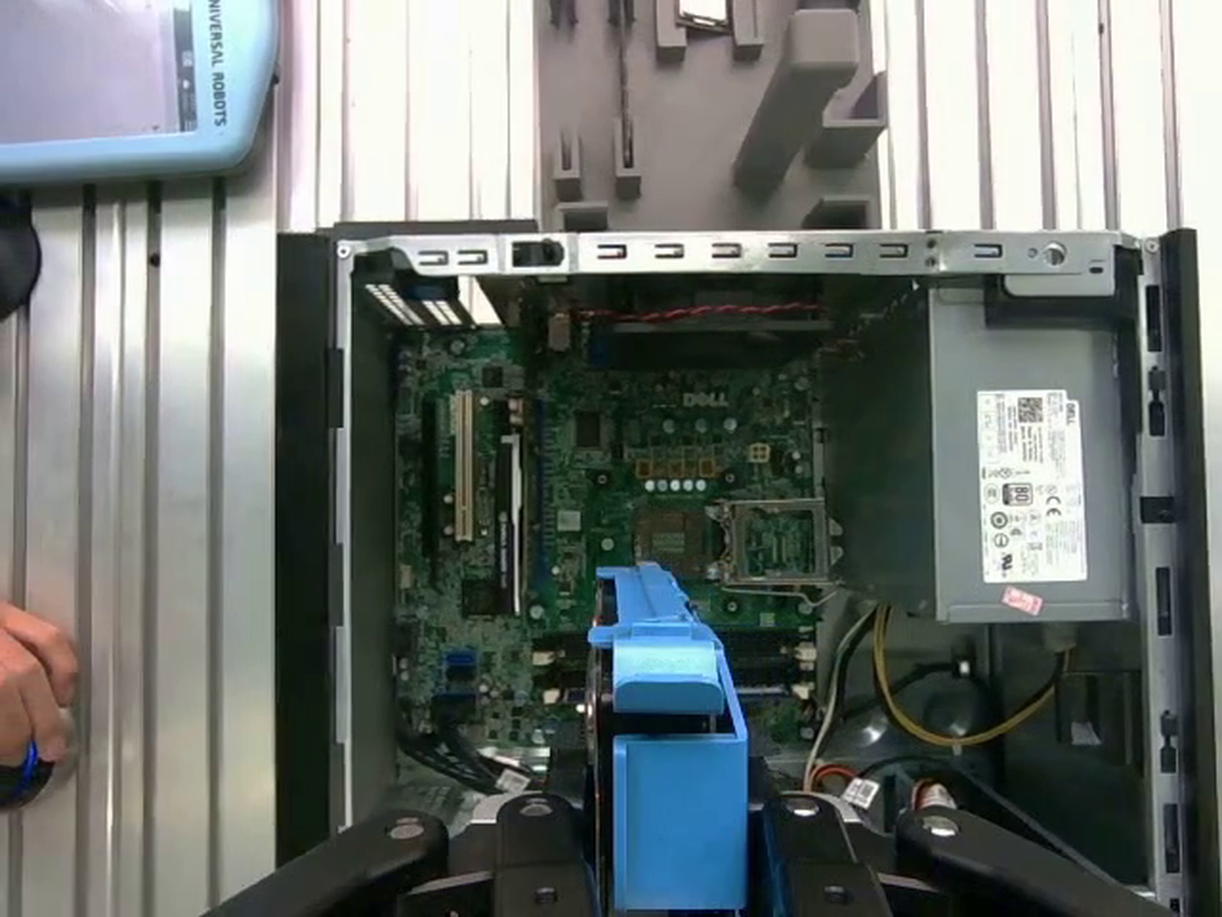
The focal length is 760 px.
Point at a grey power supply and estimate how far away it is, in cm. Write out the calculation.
Pixel: (1032, 478)
Endpoints: (979, 283), (979, 621)
Apparent size = 621 - 283 = 338 px
Physical size ≈ 13.7 cm
Depth = focal length × physical size / apparent size = 760 × 13.7 / 338 = 30.8 cm
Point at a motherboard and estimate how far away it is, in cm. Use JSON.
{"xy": [629, 497], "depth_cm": 44.3}
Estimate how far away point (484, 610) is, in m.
0.437
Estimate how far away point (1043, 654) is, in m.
0.390
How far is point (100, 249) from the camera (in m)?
0.464
